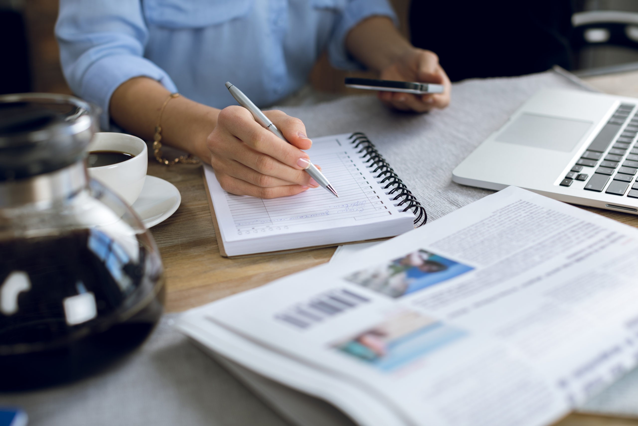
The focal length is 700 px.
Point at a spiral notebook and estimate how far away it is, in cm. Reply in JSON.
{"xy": [317, 206], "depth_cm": 54.3}
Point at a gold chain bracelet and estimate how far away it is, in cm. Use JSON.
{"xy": [159, 143], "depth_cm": 66.0}
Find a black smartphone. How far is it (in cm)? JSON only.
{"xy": [393, 86], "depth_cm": 68.2}
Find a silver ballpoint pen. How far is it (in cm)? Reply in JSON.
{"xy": [274, 130], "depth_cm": 55.7}
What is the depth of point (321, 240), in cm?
51.1
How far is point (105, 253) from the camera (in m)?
0.403
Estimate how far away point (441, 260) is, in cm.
45.4
